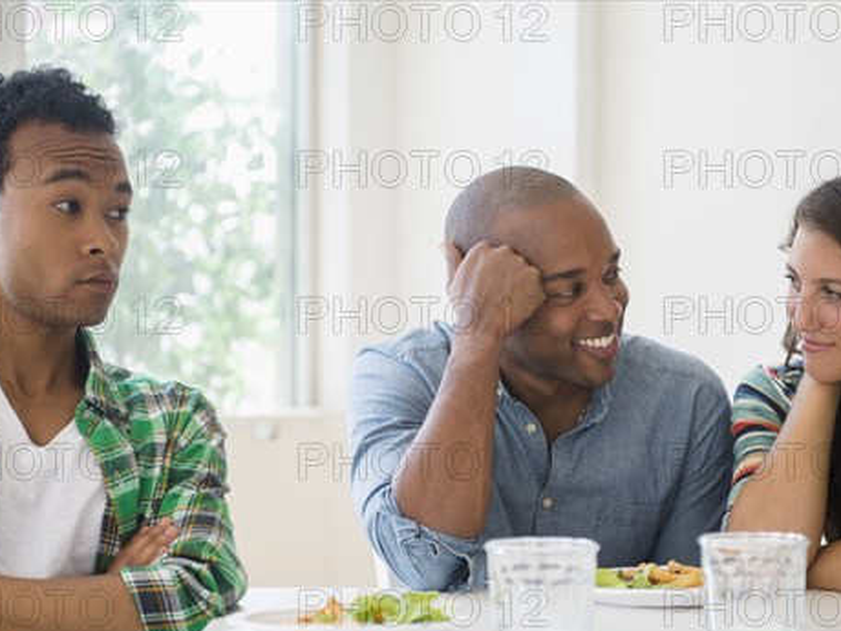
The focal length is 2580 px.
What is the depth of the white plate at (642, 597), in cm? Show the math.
Endpoints: (594, 597), (704, 598)
Real span ~ 9.8 cm
Span in pixels = sqrt((704 - 594)**2 + (598 - 597)**2) = 110 px
Distance = focal length * real span / span in pixels = 2580 * 9.8 / 110 = 229.9 cm
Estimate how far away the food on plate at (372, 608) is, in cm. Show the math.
Endpoints: (297, 615), (448, 615)
Real span ~ 12.5 cm
Span in pixels = 448 - 297 = 151 px
Distance = focal length * real span / span in pixels = 2580 * 12.5 / 151 = 213.6 cm
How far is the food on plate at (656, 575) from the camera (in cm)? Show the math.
Endpoints: (595, 574), (703, 576)
Real span ~ 9.8 cm
Span in pixels = sqrt((703 - 595)**2 + (576 - 574)**2) = 108 px
Distance = focal length * real span / span in pixels = 2580 * 9.8 / 108 = 234.1 cm
